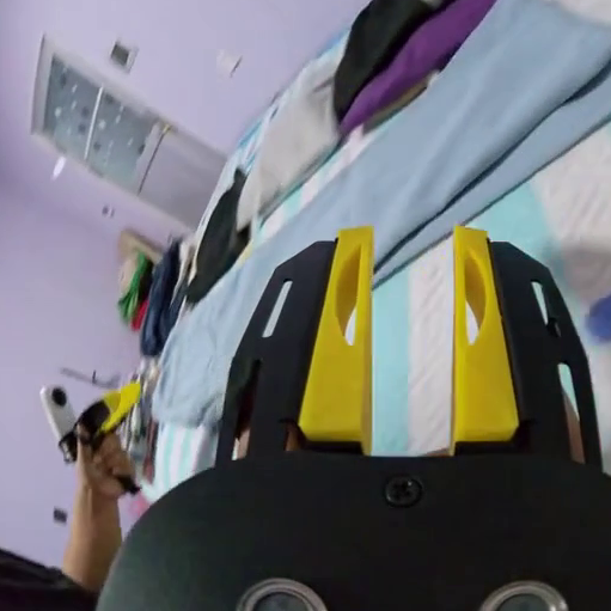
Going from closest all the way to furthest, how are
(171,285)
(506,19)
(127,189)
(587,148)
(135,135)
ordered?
1. (587,148)
2. (506,19)
3. (171,285)
4. (135,135)
5. (127,189)

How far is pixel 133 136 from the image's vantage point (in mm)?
1784

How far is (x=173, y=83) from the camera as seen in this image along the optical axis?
56.24 inches

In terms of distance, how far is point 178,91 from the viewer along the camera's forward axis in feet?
4.82

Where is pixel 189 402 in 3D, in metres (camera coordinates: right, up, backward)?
(-0.224, -0.184, -0.639)

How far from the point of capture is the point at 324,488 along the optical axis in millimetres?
54

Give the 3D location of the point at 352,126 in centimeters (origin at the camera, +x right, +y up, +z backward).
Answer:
(5.8, 26.1, -44.8)

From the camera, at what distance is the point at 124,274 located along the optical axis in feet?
8.67

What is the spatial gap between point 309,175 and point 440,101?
1.022ft

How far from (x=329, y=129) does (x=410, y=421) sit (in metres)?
0.47

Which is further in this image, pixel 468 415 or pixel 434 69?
pixel 434 69

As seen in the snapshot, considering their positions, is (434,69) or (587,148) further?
(434,69)

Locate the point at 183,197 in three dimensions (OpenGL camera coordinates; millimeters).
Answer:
(-856, 675, -2202)

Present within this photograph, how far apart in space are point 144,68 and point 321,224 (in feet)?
5.25

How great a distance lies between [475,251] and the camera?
9.2 cm

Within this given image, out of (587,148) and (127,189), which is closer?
(587,148)

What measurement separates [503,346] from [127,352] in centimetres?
303.2

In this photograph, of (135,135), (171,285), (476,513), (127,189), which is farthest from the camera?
(127,189)

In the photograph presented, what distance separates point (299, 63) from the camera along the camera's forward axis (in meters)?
1.24

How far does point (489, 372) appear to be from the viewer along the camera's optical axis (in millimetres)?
67

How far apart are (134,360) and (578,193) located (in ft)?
9.95

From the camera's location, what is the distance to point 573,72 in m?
0.17

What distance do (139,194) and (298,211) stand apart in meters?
2.11
